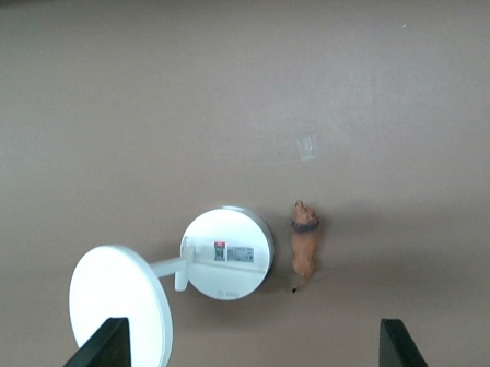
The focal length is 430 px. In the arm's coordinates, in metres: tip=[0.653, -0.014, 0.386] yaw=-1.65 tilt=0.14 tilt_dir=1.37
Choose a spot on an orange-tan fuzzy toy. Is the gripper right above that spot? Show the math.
Orange-tan fuzzy toy: pixel (305, 221)
Spot straight below the gripper: (318, 194)
Error right in the image ≈ -0.010 m
Error up in the image ≈ -0.021 m
Image right, in the arm's axes = (cos(yaw), sin(yaw)) = (cos(-1.65), sin(-1.65)) = (-0.079, -0.997)
Image up, in the arm's axes = (-sin(yaw), cos(yaw)) = (0.997, -0.079)
Move = error right × image right + error up × image up = -0.010 × (-0.079, -0.997) + (-0.021) × (0.997, -0.079) = (-0.020, 0.012) m
New position = tip + move = (0.653, -0.014) + (-0.020, 0.012) = (0.633, -0.002) m
Distance to move = √((-0.020)² + 0.012²) = 0.023 m
Lined up (within 0.02 m)? 0.023 ≥ 0.02, so no
